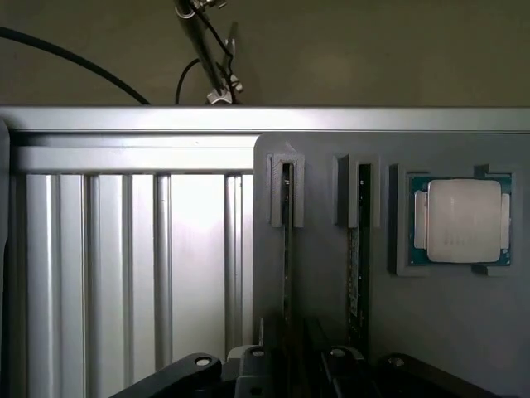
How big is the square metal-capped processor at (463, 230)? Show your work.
Physical size ≈ 4.2 cm
Edges: (463, 262), (464, 179)
Size in pixels = sqrt((464 - 463)^2 + (262 - 179)^2) = 83 px
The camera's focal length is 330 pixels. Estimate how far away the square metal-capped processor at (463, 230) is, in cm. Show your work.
Depth = focal length * physical size / size in pixels = 330 * 4.2 / 83 = 16.7 cm
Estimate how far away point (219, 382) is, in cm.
8.8
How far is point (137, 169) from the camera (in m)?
0.183
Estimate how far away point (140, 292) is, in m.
0.186
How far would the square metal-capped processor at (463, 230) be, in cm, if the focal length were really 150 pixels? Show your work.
Depth = focal length * physical size / size in pixels = 150 * 4.2 / 83 = 7.6 cm
